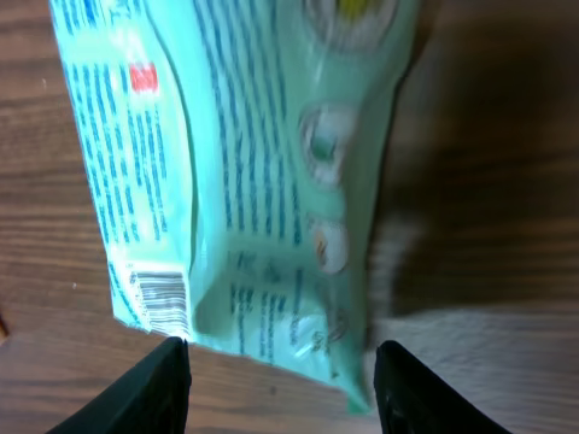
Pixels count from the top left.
| closer to viewer pixel [547, 358] vs pixel [91, 335] | pixel [547, 358] |
| deeper object, pixel [60, 130] vs pixel [420, 164] | pixel [60, 130] |
| camera depth of pixel [432, 159] | 87 mm |
| pixel [399, 174] camera depth | 91 mm |
| pixel [420, 164] ↔ pixel [409, 68] distance | 21 mm |
| pixel [409, 68] depth (from camera) | 81 mm |
| direct distance pixel [547, 358]–pixel [432, 159] | 60 mm |
